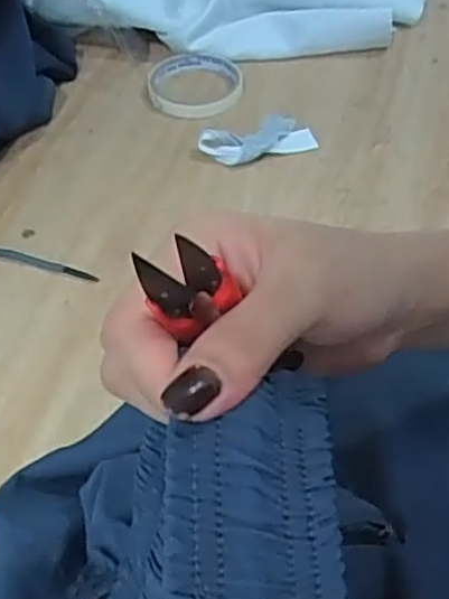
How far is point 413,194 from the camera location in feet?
1.926

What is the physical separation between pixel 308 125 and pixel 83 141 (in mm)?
199

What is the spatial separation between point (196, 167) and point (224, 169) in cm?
2.5

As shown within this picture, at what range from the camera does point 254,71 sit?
2.312ft

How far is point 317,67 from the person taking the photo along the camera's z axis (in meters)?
0.714

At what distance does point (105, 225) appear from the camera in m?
0.574

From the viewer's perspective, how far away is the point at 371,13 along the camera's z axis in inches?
27.91

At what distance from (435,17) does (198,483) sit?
0.711 metres

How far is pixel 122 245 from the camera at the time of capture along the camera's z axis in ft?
1.818

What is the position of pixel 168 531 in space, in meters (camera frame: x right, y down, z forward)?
(-0.013, 0.055, 0.172)

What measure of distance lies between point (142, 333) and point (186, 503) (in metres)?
0.048

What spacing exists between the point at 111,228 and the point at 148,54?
0.829ft

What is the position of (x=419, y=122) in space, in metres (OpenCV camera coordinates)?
(0.177, -0.159, 0.649)

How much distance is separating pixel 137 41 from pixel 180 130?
13.3cm

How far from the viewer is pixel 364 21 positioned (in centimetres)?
71.0

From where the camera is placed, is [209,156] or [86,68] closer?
[209,156]

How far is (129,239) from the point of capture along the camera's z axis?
1.843 ft

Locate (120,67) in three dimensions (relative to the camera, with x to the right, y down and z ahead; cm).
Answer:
(-10.0, -22.7, 72.3)

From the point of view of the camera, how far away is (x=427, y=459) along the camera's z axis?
42.6cm
